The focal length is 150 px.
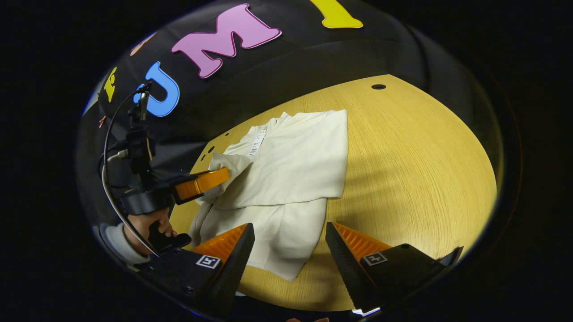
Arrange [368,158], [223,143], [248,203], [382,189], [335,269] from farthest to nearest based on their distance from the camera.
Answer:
[223,143] > [248,203] > [368,158] > [382,189] > [335,269]

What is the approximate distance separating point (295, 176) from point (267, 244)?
149 mm

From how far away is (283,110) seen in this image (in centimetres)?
56.8

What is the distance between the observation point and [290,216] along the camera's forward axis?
217mm

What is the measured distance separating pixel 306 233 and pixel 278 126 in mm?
376

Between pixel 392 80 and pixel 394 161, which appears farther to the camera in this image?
pixel 392 80

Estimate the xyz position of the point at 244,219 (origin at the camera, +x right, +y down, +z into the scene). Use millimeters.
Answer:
(-87, 126, 264)

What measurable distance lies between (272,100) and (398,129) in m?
0.54

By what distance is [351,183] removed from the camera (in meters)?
0.22

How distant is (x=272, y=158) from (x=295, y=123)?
6.15 inches

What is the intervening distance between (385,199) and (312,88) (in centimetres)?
57.1

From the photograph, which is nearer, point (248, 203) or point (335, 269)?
point (335, 269)

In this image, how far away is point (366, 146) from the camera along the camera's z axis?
252mm

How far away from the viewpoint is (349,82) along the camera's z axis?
483 millimetres

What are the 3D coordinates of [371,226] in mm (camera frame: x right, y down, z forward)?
(119, 98, 160)

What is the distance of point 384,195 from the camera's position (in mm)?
177

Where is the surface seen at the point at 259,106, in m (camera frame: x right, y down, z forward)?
(-0.130, -0.311, 0.624)

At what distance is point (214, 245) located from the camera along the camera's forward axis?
94 mm

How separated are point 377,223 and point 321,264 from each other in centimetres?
10.1

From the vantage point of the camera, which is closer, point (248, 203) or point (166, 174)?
point (248, 203)

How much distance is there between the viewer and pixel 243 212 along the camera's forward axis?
0.904 feet

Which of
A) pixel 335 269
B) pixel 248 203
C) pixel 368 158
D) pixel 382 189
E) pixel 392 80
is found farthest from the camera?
pixel 392 80

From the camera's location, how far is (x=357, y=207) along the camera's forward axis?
19.1 cm
